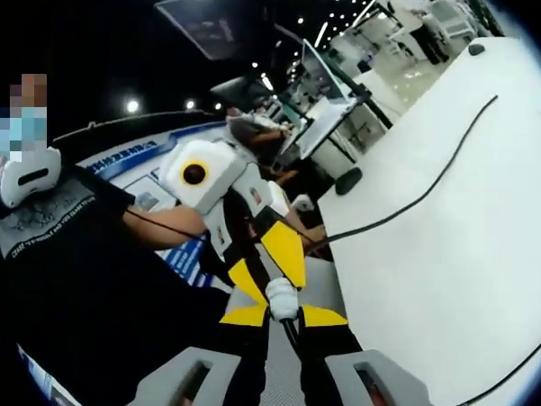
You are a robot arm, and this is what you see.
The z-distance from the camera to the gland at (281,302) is 11.0 centimetres.
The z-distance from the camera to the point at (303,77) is 460.7 centimetres.
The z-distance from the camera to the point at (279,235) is 14.2 centimetres.
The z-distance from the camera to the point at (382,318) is 19.6 centimetres.
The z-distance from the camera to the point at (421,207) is 25.6 centimetres.
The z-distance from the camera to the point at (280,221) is 14.8 centimetres.
